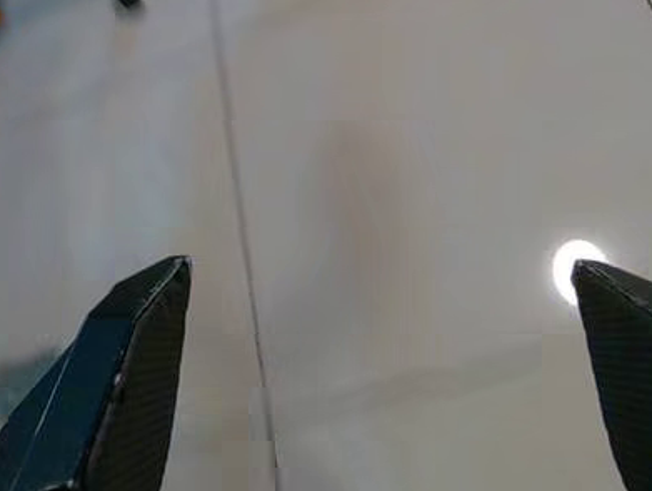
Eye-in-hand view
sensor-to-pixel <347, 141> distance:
0.82 m
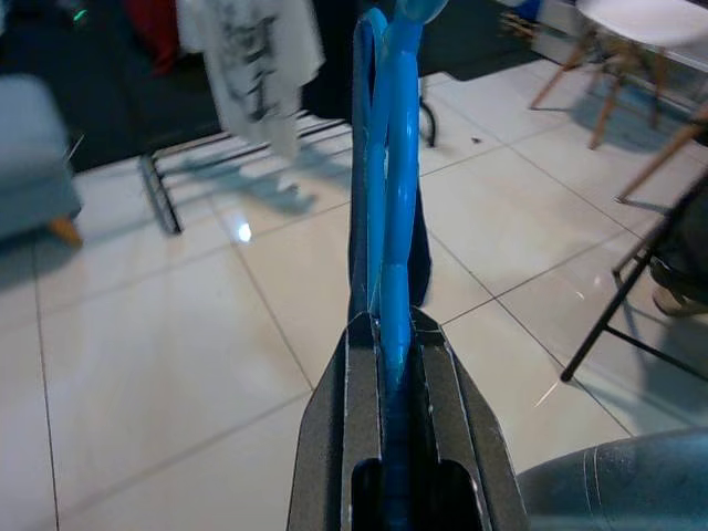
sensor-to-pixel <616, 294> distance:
0.91 m
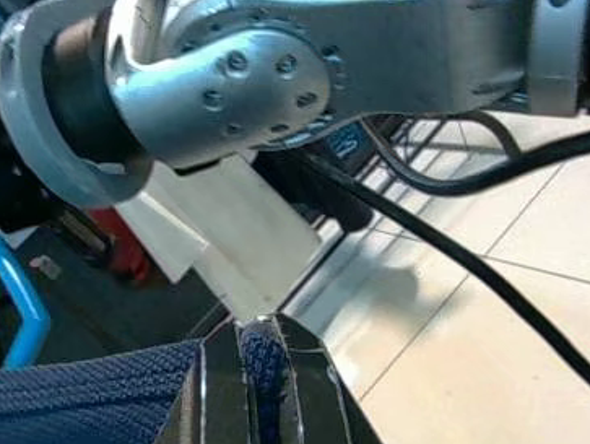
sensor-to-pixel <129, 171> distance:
0.23 m
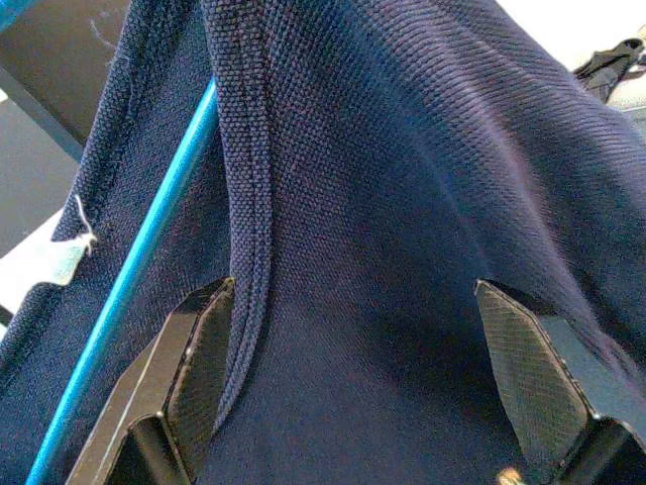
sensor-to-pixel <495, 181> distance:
0.09 m
